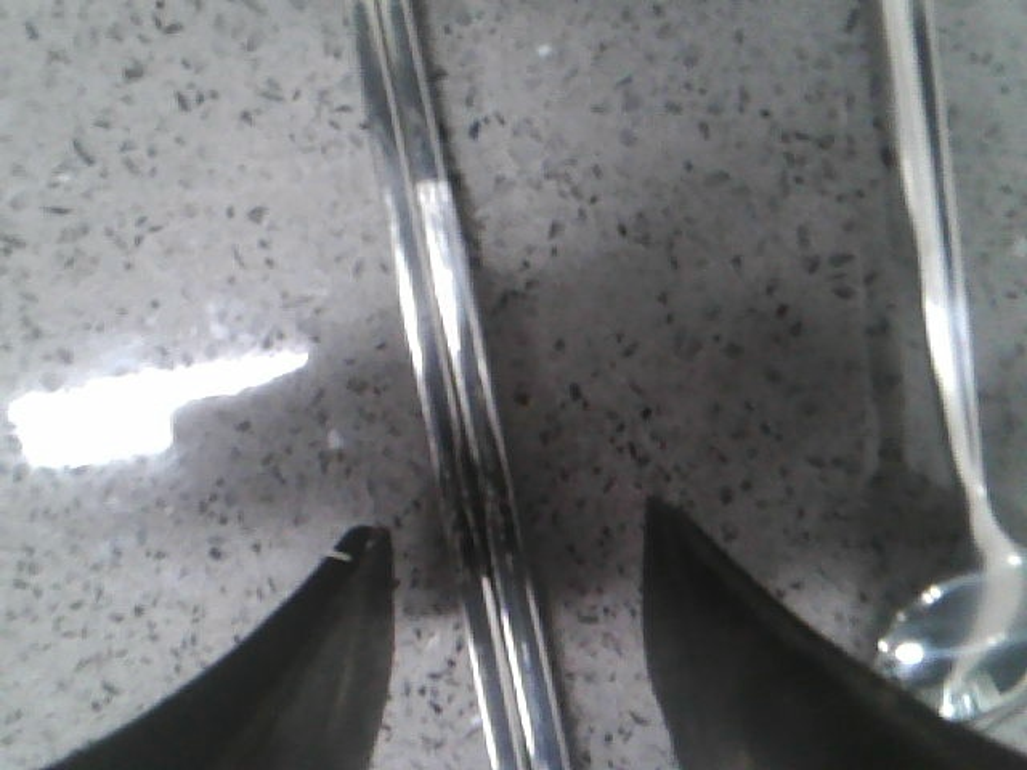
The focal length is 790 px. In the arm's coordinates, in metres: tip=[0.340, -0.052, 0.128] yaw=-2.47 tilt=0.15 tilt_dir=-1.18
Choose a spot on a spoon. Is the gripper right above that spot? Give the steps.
Spoon: at (953, 645)
Going straight down, the gripper lands at: (524, 540)
Error right in the image ≈ 0.076 m
Error up in the image ≈ -0.026 m
Image right, in the arm's axes = (cos(yaw), sin(yaw)) = (cos(-2.47), sin(-2.47)) = (-0.783, -0.622)
Image up, in the arm's axes = (-sin(yaw), cos(yaw)) = (0.622, -0.783)
Move = error right * image right + error up * image up = 0.076 * (-0.783, -0.622) + (-0.026) * (0.622, -0.783) = (-0.076, -0.027) m
Goal = tip + move = (0.340, -0.052) + (-0.076, -0.027) = (0.264, -0.079) m
Distance to move = sqrt((-0.076)^2 + (-0.027)^2) = 0.081 m
Lined up (within 0.02 m)? 0.081 >= 0.02, so no
